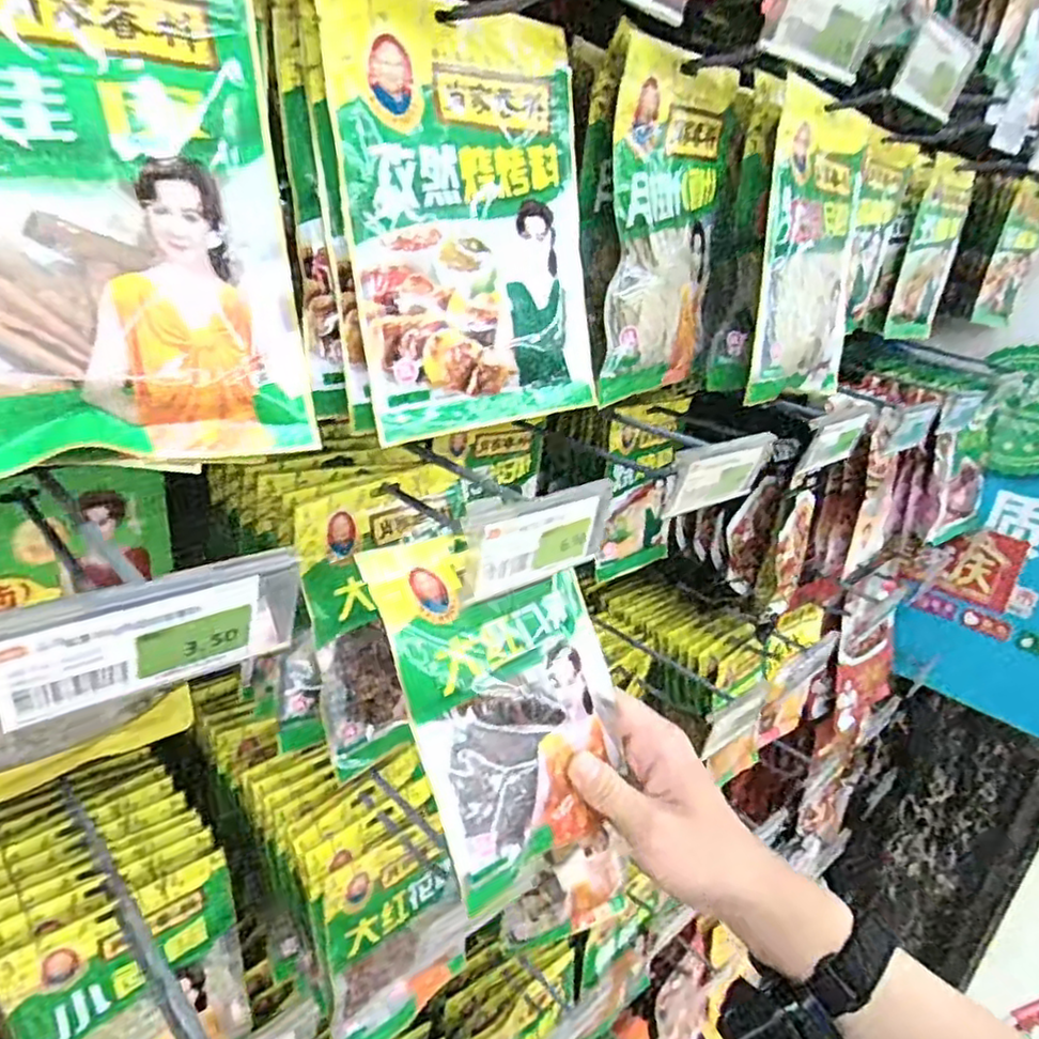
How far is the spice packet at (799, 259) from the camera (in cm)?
57.0
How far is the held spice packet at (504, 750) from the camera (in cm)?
39.4
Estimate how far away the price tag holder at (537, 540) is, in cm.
37.6
